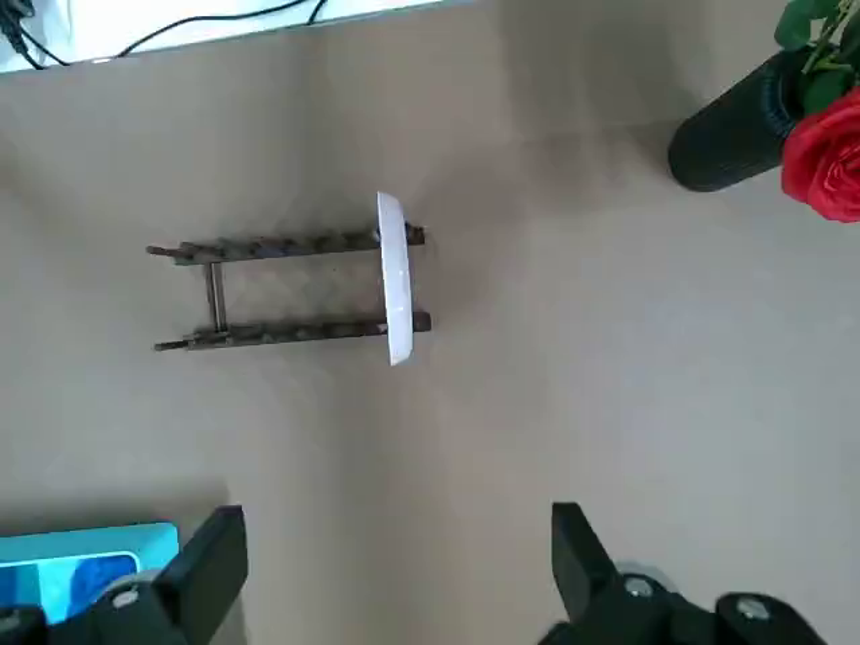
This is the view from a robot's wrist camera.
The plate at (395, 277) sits 0.34 m from the gripper's fingertips.
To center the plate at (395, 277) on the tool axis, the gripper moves 0.03 m left and 0.06 m up.
